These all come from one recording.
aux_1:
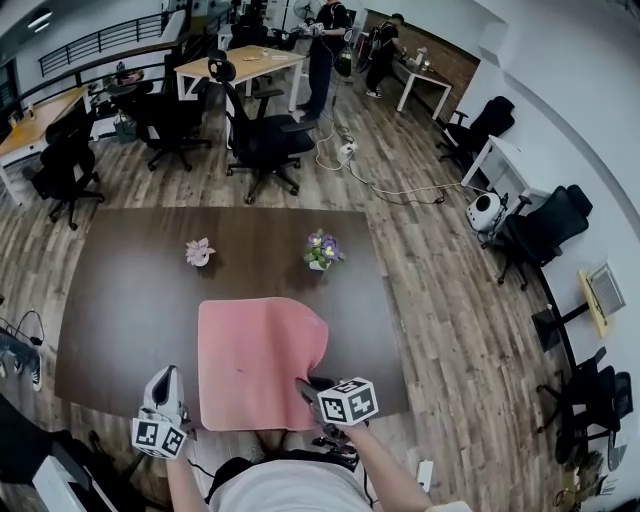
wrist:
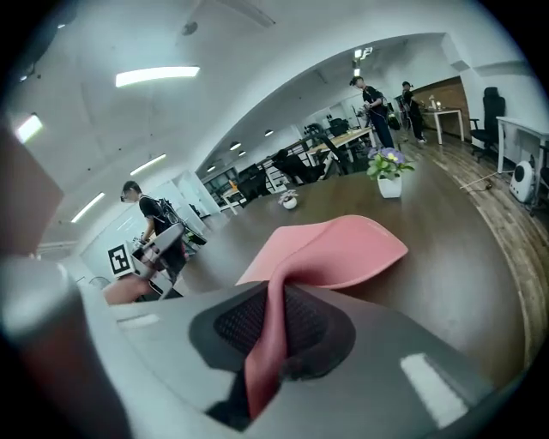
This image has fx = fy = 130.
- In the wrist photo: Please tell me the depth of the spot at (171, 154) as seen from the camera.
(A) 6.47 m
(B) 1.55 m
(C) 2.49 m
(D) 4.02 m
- D
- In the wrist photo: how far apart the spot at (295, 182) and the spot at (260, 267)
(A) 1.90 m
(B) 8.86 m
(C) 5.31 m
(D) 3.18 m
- A
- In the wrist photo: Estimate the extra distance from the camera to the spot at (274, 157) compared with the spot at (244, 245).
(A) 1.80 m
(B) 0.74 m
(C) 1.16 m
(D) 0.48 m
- C
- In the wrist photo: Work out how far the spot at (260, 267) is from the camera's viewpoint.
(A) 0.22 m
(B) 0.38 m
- B
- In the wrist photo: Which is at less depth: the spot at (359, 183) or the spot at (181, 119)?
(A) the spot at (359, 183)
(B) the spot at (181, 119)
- A
